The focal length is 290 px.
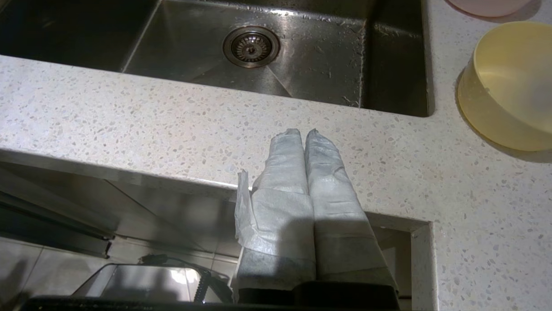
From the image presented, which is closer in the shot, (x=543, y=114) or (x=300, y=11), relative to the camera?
(x=543, y=114)

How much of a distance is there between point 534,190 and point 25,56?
21.96 inches

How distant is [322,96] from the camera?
518 mm

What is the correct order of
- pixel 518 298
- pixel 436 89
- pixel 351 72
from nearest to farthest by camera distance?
pixel 518 298 < pixel 436 89 < pixel 351 72

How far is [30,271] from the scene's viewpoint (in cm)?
100.5

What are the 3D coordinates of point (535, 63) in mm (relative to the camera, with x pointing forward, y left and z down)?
(262, -235, -82)

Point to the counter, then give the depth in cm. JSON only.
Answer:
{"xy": [164, 126], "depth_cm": 25.4}

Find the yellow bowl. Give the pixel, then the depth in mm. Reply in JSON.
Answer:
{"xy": [512, 85], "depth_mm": 268}

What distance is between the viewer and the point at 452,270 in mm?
197

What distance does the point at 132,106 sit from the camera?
0.26 meters

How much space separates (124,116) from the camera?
259mm

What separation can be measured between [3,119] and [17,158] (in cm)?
3.7

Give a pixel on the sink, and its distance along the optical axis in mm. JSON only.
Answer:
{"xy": [308, 62], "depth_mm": 551}

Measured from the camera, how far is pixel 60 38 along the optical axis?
16.10 inches

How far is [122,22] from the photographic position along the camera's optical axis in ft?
1.71

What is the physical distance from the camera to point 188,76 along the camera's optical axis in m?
0.54

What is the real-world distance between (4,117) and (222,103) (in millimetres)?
200

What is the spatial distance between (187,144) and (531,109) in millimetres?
300

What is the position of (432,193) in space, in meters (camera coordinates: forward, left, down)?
(0.222, -0.120, 0.029)

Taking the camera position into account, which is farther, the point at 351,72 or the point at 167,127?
the point at 351,72
